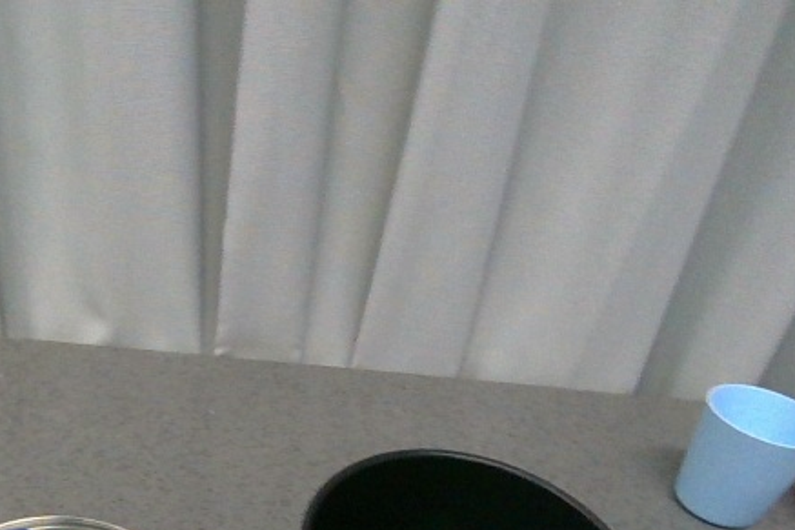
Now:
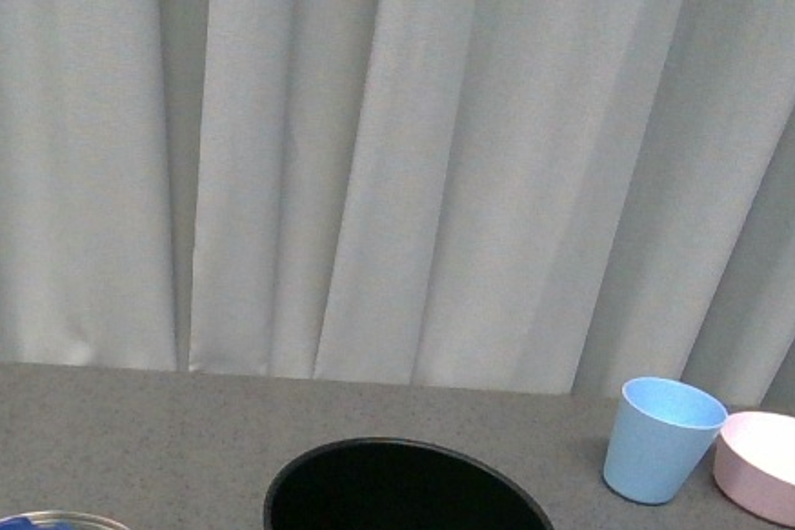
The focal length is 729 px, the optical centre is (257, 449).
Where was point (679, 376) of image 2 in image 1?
[762, 375]
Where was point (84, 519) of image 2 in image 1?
[94, 527]
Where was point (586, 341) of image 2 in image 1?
[656, 336]
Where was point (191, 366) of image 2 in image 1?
[218, 350]
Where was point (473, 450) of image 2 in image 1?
[528, 457]
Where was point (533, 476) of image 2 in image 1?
[596, 489]
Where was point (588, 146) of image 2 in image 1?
[682, 115]
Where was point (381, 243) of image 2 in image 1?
[435, 220]
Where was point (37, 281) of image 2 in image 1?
[51, 251]
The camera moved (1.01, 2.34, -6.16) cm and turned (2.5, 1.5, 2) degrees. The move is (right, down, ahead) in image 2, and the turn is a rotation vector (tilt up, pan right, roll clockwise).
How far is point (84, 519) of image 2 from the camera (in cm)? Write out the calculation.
In image 1: (94, 527)
Lens distortion: small
Corrected for the turn = (94, 527) rotated by (-2.5, -1.5, -2) degrees = (76, 566)
Parallax in y = 566 - 519 = 47 px
Pixels from centre = 566 - 449 = 117 px
Depth = (focal length × move down - pixels from centre × move ahead) / parallax = (729 × 2.34 - 117 × (-6.16)) / 47 = (1705.86 - (-720.72)) / 47 = 2426.58 / 47 = 51.6 cm
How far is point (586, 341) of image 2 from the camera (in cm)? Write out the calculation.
In image 1: (656, 336)
Lens distortion: small
Corrected for the turn = (656, 336) rotated by (-2.5, -1.5, -2) degrees = (626, 356)
Parallax in x = 626 - 586 = 40 px
Pixels from centre = 626 - 257 = 369 px
Depth = (focal length × move right - pixels from centre × move ahead) / parallax = (729 × 1.01 - 369 × (-6.16)) / 40 = (736.29 - (-2273.04)) / 40 = 3009.33 / 40 = 75.2 cm
